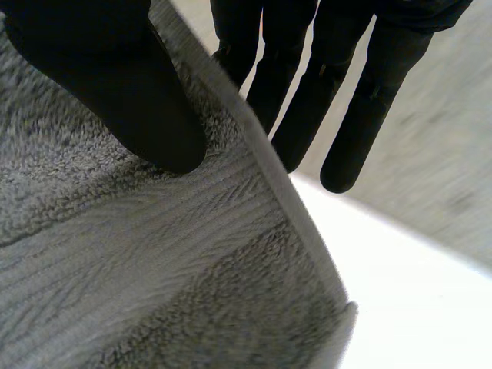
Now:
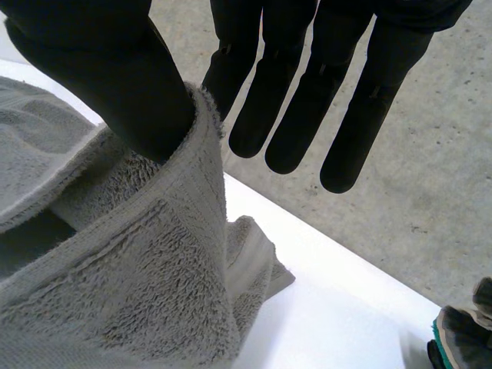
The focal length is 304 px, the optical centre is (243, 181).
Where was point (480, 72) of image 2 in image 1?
out of view
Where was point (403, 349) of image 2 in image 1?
out of view
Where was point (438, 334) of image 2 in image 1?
out of view
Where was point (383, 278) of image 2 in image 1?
out of view
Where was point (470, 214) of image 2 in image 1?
out of view
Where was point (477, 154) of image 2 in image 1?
out of view
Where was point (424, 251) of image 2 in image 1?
out of view
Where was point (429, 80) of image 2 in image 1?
out of view
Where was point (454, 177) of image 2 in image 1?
out of view
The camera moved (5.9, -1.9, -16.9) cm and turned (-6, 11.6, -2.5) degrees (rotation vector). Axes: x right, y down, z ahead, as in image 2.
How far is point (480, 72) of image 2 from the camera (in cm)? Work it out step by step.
Same point in image 1: out of view, so can't triangulate
Depth ~ 49.3 cm
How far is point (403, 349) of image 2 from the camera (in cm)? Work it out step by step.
Same point in image 1: out of view, so can't triangulate
Depth ~ 37.4 cm
